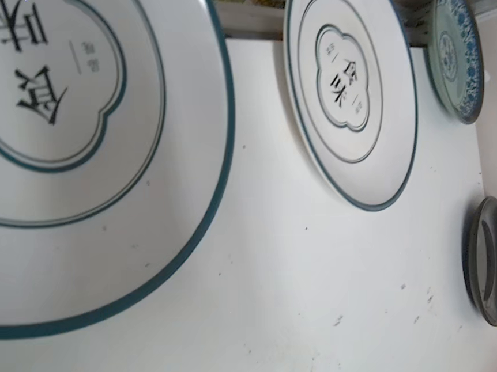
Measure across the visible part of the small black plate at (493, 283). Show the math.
Physical size ≈ 14.3 cm
Opposite edges: (483, 201), (492, 325)
Apparent size = √((492 − 483)² + (325 − 201)²) = 124 px
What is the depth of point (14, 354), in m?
0.142
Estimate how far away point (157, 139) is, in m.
0.183
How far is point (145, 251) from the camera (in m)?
0.167
